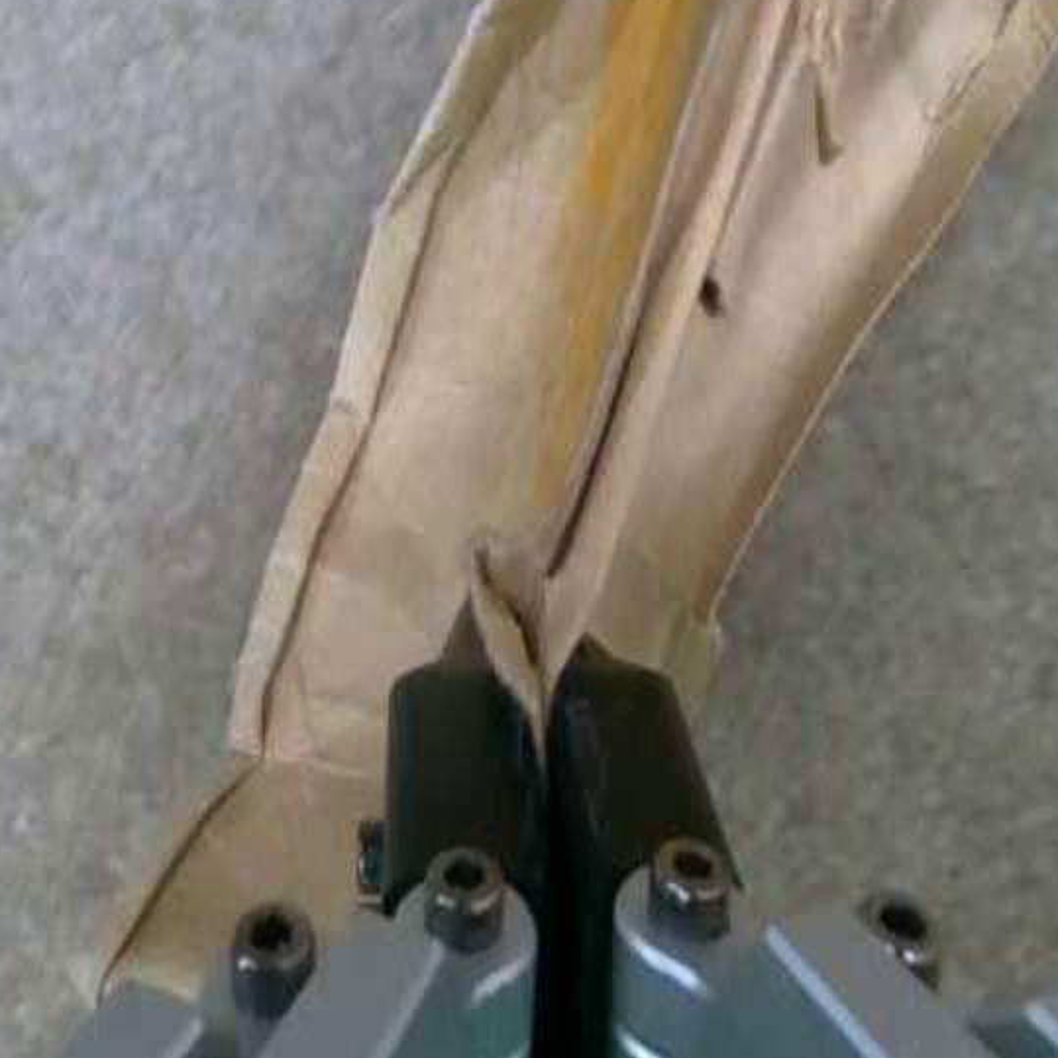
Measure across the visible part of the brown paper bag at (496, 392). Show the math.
Physical size ≈ 7.2 cm
Edge pixels: (353, 314), (749, 531)
Size in pixels = √((749 − 353)² + (531 − 314)²) = 452 px
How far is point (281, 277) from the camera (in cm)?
17.6
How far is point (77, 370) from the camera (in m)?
0.182
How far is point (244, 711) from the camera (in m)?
0.169
